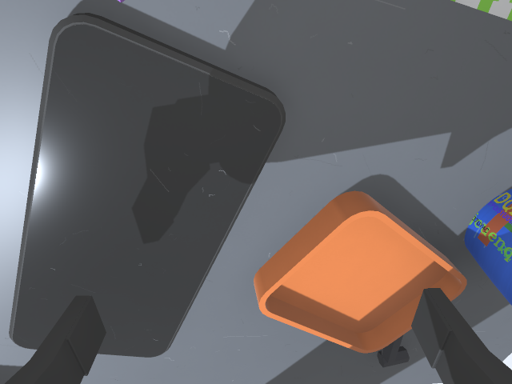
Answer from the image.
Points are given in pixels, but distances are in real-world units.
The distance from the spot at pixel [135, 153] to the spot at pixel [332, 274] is 110 millimetres.
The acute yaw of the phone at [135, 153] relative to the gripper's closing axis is 64 deg.
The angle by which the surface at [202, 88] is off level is 0 deg.
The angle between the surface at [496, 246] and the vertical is 7 deg.
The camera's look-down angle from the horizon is 55 deg.
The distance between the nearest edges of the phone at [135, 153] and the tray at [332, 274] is 25 millimetres.
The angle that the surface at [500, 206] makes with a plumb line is 9 deg.
